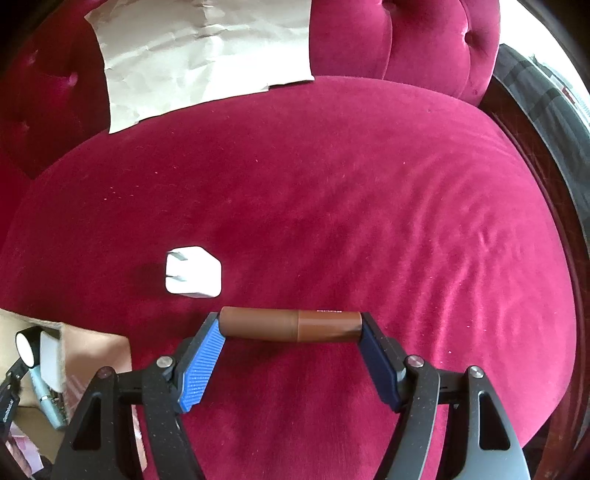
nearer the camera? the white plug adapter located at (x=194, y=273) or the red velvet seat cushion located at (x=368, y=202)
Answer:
The nearer one is the white plug adapter.
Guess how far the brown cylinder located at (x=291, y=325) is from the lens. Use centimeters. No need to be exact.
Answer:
The depth is 10 cm.
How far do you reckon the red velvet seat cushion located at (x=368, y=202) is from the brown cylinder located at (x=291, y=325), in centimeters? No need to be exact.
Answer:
I get 11 cm.
